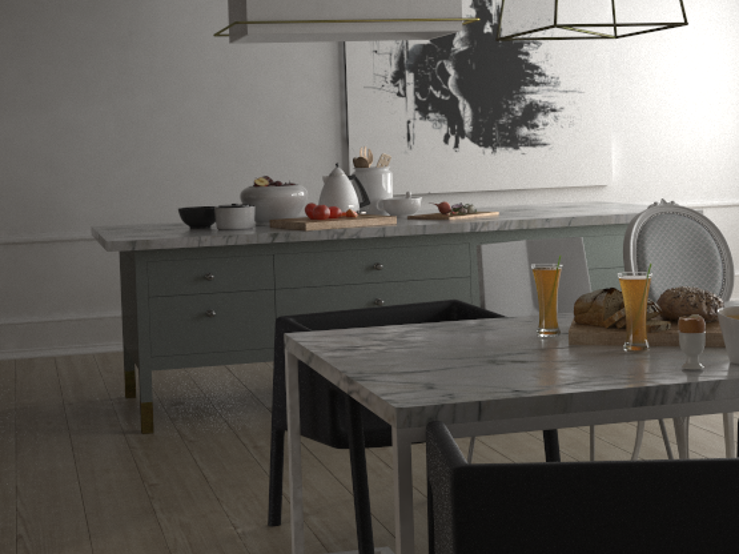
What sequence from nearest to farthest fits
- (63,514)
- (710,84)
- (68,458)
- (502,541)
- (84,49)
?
(502,541), (63,514), (68,458), (84,49), (710,84)

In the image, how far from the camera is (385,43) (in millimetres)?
6340

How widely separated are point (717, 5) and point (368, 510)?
5.08 meters

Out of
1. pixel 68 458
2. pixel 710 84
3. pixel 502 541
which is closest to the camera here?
pixel 502 541

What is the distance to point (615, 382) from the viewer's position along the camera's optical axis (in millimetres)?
2258

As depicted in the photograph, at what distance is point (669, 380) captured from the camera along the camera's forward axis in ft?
7.45

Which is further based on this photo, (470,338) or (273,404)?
(273,404)

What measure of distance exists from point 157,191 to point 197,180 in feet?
0.72

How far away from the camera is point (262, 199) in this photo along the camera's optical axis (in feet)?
15.1

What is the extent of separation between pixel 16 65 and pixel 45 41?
19 cm

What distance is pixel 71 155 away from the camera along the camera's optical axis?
595 centimetres

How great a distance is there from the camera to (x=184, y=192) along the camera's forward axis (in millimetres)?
6146

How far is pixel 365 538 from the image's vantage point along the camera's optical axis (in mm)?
2776

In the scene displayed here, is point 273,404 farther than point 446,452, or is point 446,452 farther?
point 273,404

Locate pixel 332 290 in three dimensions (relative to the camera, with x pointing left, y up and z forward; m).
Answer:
(0.14, -0.05, 4.49)

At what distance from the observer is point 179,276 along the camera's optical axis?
4319 mm

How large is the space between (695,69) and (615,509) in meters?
5.69

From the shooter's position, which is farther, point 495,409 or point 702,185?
point 702,185

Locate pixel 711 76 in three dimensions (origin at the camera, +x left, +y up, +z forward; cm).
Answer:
(-198, 117, 698)

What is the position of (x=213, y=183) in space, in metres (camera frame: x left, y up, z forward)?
(0.82, 0.49, 6.18)

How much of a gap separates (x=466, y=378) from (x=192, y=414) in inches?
98.5

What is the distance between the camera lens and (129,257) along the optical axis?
4.46m

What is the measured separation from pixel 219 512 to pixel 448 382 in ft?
4.46
